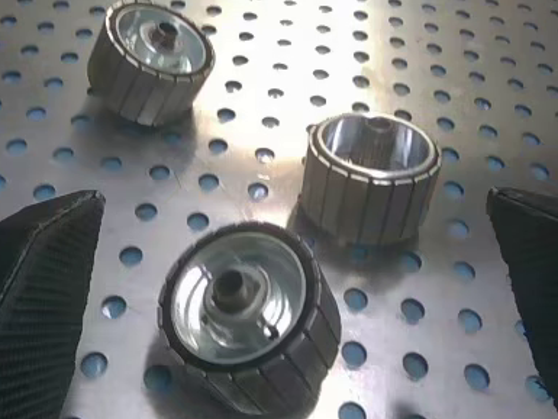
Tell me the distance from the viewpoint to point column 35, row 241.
approximately 7 centimeters

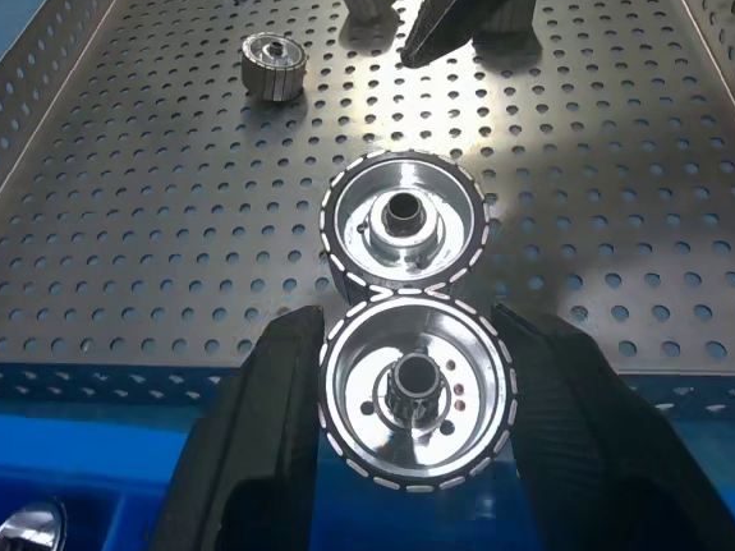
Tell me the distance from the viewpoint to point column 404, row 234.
approximately 12 centimeters

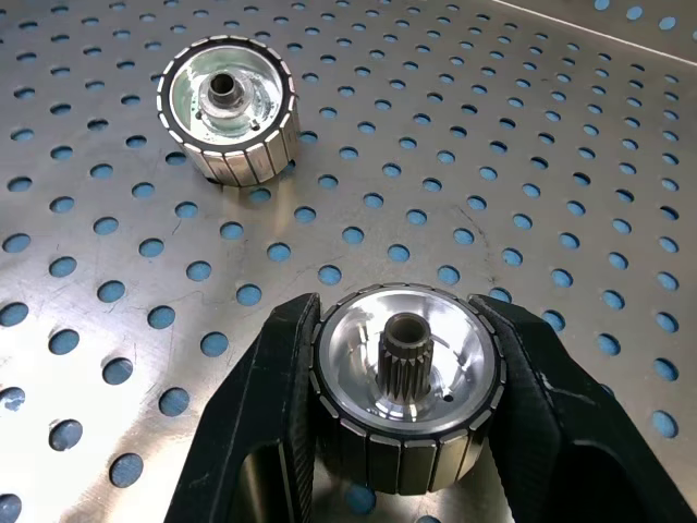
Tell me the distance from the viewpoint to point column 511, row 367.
approximately 8 centimeters

